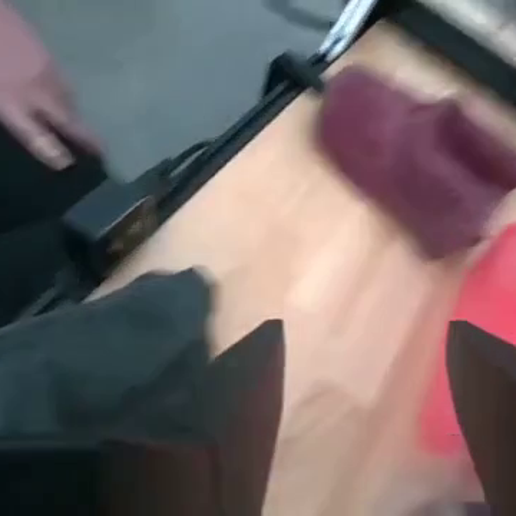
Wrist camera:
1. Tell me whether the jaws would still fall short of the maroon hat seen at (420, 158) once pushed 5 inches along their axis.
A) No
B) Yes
B) Yes
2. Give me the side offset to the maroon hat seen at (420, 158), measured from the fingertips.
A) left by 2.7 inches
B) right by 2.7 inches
B) right by 2.7 inches
